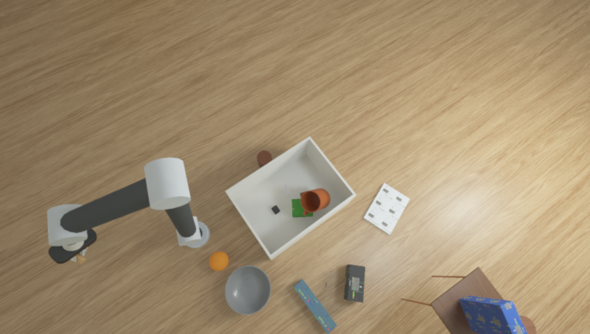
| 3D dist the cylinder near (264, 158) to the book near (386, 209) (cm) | 57 |
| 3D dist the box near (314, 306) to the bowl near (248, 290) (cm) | 27 |
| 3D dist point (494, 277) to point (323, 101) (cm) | 106 |
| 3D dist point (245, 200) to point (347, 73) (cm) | 82 |
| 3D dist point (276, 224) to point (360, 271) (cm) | 38 |
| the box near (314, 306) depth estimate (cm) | 115 |
